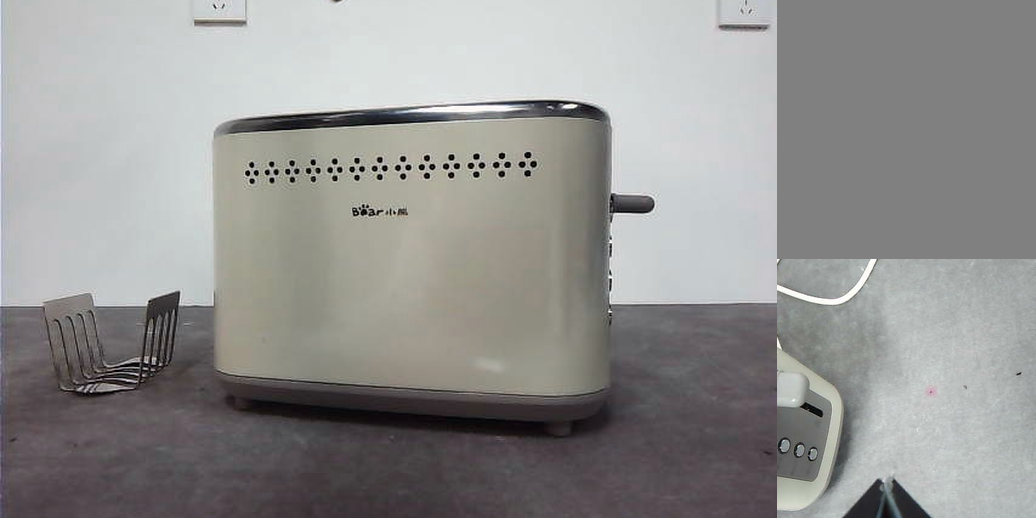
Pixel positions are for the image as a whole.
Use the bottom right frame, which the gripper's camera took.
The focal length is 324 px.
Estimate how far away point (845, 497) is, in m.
0.355
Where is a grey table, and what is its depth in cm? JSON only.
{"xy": [1001, 394], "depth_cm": 32.4}
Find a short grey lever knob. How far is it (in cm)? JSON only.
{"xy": [789, 388], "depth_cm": 23.6}
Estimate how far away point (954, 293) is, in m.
0.372
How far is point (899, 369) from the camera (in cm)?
37.1
